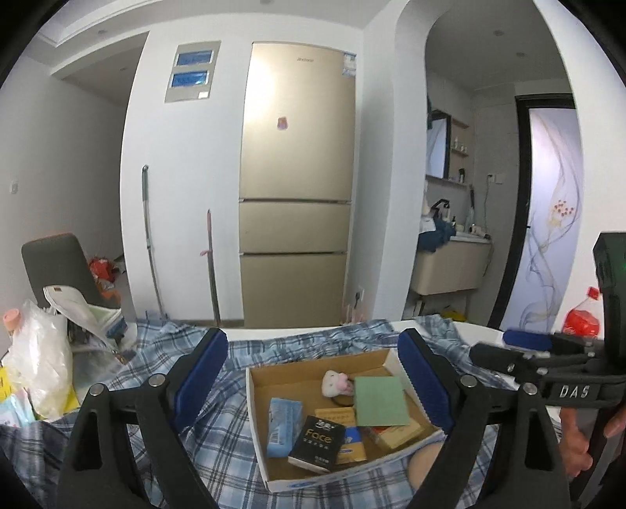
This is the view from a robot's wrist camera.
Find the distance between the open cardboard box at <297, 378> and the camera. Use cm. That's 34 cm.
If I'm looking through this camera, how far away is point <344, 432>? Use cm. 22 cm, roughly.
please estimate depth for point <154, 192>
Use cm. It's about 129 cm away.
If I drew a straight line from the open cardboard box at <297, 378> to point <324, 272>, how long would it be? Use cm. They're about 87 cm apart.
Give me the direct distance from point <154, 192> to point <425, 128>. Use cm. About 175 cm.
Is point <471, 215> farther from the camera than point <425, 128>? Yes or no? Yes.
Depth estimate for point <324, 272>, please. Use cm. 119 cm.
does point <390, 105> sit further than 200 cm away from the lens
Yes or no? No.
